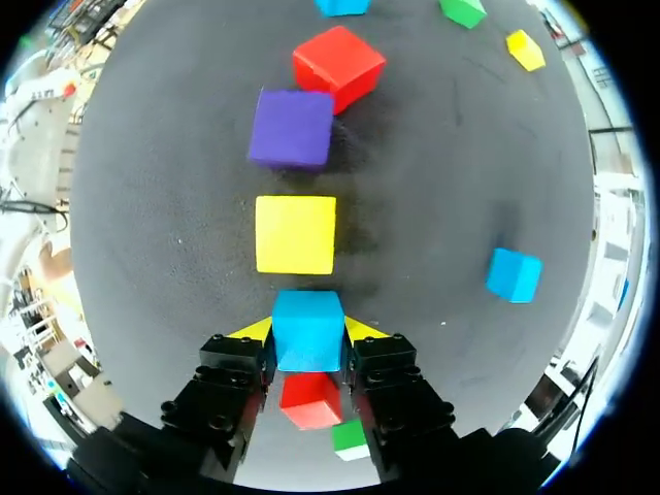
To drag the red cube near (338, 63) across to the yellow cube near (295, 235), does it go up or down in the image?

Down

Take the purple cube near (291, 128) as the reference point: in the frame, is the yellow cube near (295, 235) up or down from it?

Down

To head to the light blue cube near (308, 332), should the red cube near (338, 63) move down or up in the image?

Down

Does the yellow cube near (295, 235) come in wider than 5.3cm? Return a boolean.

False

